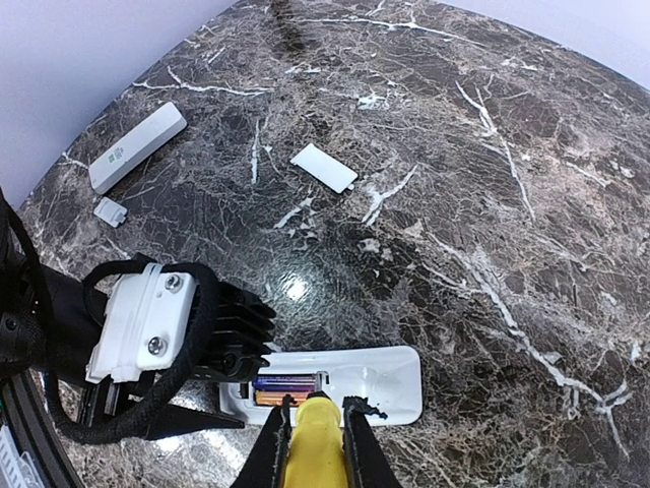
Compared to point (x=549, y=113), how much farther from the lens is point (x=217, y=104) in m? 0.110 m
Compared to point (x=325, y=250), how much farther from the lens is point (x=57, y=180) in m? 0.152 m
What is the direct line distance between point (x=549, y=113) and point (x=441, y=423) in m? 0.296 m
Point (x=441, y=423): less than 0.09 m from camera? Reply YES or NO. NO
